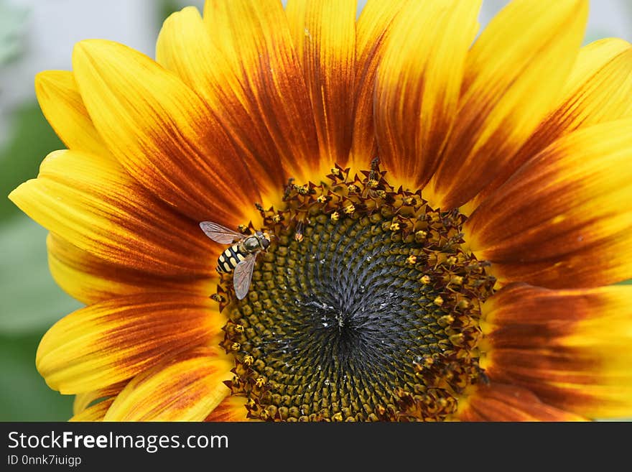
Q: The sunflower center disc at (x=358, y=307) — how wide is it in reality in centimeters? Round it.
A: 5
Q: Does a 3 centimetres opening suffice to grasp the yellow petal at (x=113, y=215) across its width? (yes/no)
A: Yes.
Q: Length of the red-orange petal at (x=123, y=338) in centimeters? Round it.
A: 3
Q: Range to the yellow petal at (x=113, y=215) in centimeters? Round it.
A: 20
